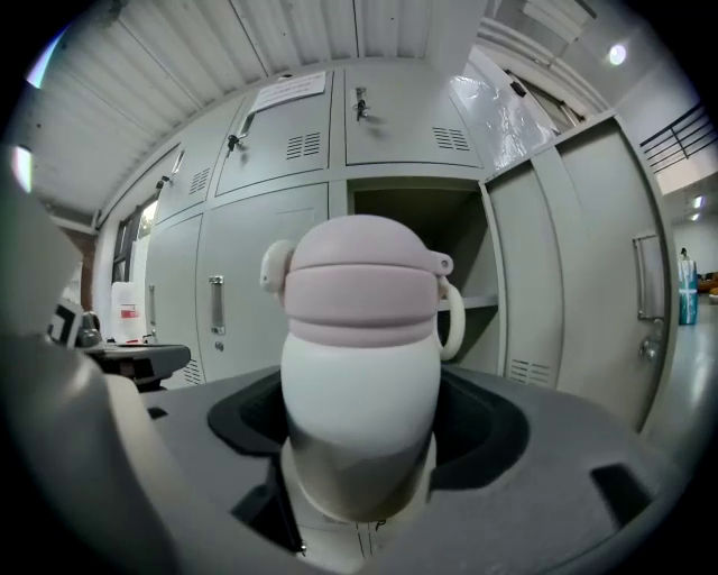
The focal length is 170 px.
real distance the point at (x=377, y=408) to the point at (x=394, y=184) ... 31 cm
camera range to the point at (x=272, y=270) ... 6 cm
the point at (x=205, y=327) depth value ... 26 cm
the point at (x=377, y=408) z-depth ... 5 cm
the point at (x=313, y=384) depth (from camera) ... 5 cm
